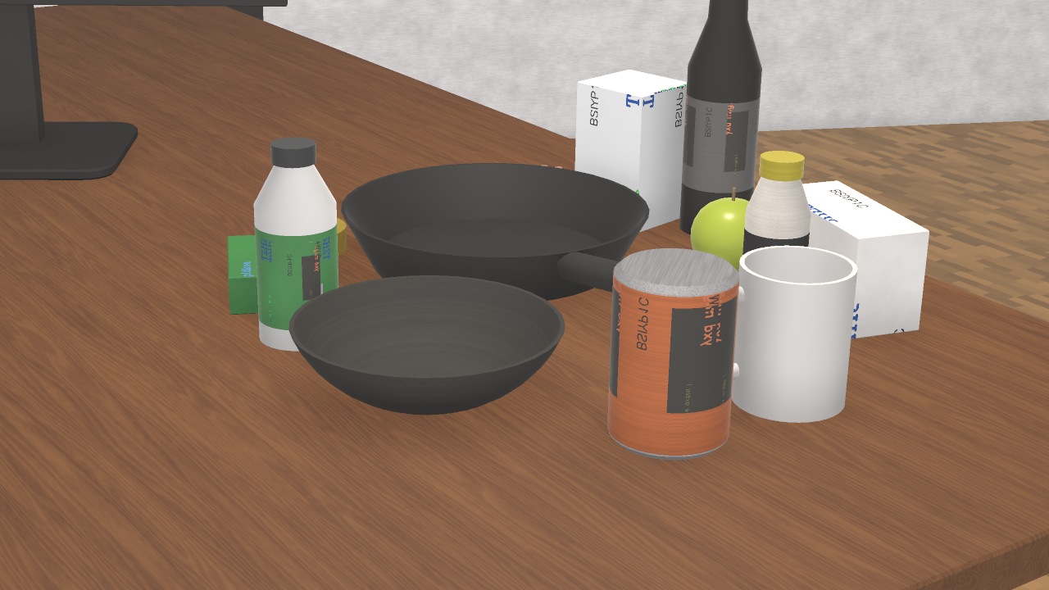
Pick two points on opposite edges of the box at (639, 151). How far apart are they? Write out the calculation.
True span ≈ 8.9 cm
Edges: (575, 148), (682, 153)
Span in pixels = √((682 - 575)² + (153 - 148)²) = 107 px
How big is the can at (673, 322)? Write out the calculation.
True span ≈ 12.6 cm
Edges: (668, 459), (677, 248)
Span in pixels = √((677 - 668)² + (459 - 248)²) = 211 px
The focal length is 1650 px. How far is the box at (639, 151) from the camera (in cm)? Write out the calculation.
Depth = focal length × true span / span in pixels = 1650 × 8.9 / 107 = 137.2 cm
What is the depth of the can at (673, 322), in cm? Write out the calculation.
Depth = focal length × true span / span in pixels = 1650 × 12.6 / 211 = 98.5 cm
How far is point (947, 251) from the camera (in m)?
3.48
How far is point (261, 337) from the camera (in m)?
1.14
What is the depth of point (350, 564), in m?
0.86
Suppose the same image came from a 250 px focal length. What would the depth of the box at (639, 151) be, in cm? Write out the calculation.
Depth = focal length × true span / span in pixels = 250 × 8.9 / 107 = 20.8 cm
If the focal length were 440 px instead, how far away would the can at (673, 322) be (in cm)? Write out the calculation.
Depth = focal length × true span / span in pixels = 440 × 12.6 / 211 = 26.3 cm
